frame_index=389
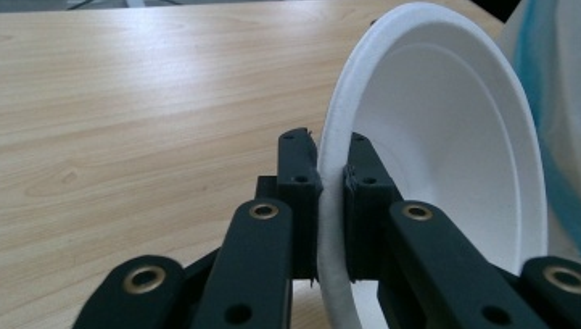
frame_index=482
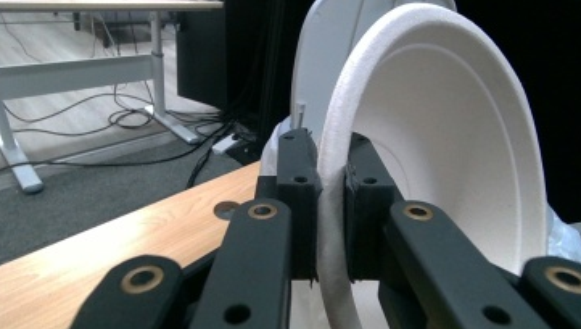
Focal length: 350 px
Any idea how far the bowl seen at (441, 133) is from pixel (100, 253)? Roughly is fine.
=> ~45 centimeters
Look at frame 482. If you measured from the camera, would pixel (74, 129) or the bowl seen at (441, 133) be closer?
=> The bowl seen at (441, 133)
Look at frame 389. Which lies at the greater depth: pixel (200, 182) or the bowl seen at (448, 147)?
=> Pixel (200, 182)
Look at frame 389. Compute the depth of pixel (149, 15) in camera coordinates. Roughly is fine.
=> ~36 centimeters
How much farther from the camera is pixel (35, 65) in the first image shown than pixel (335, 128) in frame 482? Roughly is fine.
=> 18 centimeters
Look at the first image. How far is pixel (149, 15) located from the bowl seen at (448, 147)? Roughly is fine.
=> ~32 centimeters
